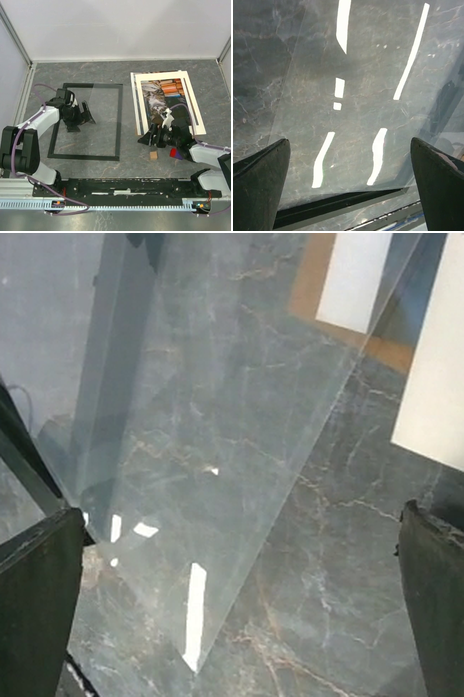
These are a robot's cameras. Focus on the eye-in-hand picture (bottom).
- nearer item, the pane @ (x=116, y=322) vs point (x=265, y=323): point (x=265, y=323)
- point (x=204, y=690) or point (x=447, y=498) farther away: point (x=204, y=690)
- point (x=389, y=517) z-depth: 15.9 cm
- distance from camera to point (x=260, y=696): 20.6 cm
